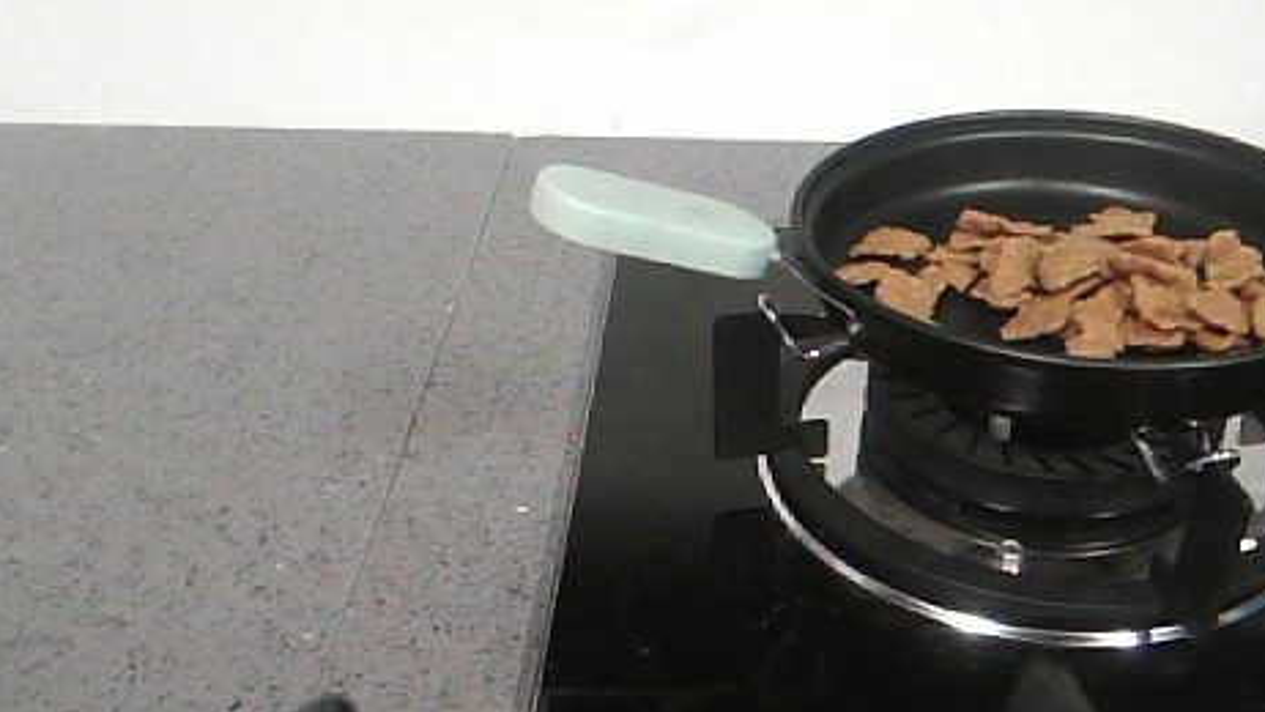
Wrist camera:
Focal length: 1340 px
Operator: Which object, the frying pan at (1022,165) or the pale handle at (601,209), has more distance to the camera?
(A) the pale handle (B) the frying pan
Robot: B
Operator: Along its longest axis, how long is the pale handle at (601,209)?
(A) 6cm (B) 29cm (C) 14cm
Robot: A
